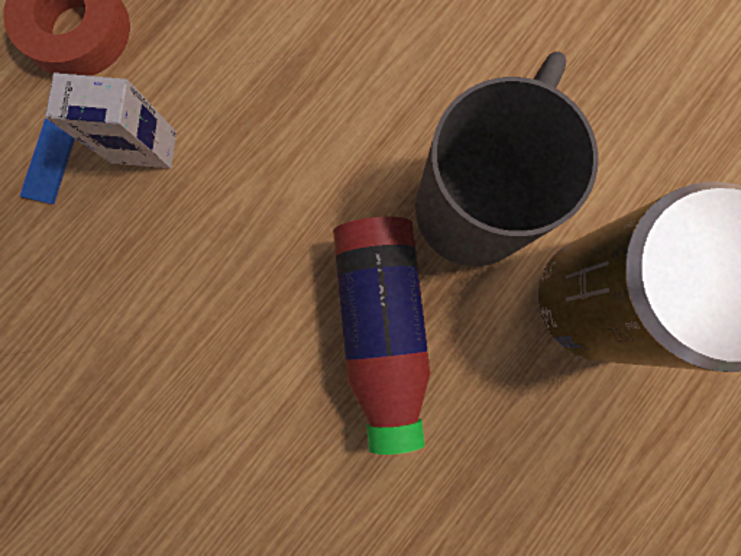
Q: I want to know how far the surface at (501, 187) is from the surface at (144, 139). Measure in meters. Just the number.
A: 0.207
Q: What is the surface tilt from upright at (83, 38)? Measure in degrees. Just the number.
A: 90
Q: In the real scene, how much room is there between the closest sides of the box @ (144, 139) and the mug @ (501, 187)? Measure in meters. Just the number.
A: 0.152
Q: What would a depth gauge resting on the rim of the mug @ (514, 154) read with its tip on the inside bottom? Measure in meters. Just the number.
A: 0.086
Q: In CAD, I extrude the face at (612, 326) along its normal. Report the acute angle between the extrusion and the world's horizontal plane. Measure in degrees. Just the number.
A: 0
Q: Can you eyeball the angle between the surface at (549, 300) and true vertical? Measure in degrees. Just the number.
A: 0
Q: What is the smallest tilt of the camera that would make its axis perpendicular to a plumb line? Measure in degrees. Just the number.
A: 82
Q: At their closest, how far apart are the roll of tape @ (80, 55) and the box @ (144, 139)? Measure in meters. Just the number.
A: 0.039
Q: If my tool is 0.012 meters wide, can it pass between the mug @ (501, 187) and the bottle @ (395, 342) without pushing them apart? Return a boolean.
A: false
